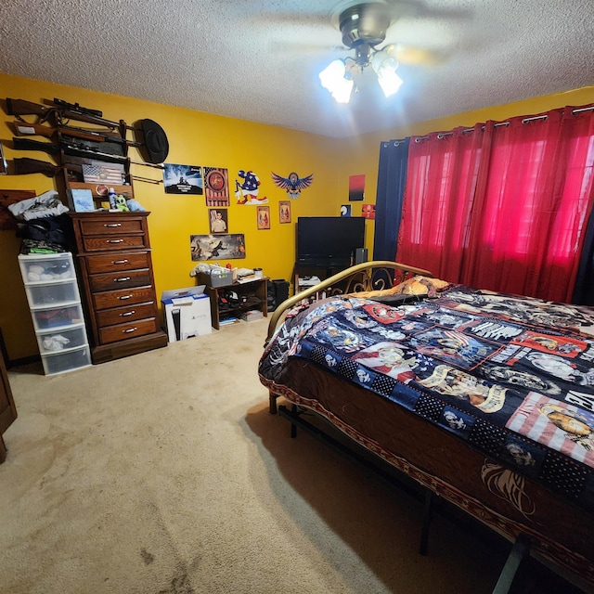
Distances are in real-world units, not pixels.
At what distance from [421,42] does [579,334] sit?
1.86 metres

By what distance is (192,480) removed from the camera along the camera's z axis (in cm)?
158

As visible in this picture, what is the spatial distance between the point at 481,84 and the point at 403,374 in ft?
8.26

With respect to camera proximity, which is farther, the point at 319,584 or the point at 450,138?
the point at 450,138

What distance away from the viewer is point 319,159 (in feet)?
13.9

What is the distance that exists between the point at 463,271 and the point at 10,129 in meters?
4.14

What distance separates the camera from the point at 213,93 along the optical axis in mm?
2666

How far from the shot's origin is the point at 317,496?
1.48m

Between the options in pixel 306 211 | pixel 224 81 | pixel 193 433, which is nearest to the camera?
pixel 193 433

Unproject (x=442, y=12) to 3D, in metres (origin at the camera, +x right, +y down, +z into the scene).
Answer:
(0.74, -1.45, 1.59)

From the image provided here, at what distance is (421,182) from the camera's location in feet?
11.0

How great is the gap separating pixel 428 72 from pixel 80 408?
11.2ft

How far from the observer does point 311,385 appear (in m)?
1.53

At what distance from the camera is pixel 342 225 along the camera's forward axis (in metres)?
3.96

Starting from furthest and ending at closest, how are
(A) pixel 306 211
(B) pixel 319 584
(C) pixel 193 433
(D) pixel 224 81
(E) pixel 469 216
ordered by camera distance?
(A) pixel 306 211
(E) pixel 469 216
(D) pixel 224 81
(C) pixel 193 433
(B) pixel 319 584

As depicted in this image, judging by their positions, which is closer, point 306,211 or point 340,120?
point 340,120

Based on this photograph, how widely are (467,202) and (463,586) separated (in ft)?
9.65

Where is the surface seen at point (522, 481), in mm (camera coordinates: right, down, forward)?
(628, 512, 867)

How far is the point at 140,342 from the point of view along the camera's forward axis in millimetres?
2930

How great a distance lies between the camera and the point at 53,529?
133cm

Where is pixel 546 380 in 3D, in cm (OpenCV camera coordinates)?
(93, 31, 116)

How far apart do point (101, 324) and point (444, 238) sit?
339 cm

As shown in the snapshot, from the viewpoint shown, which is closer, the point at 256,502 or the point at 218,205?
the point at 256,502
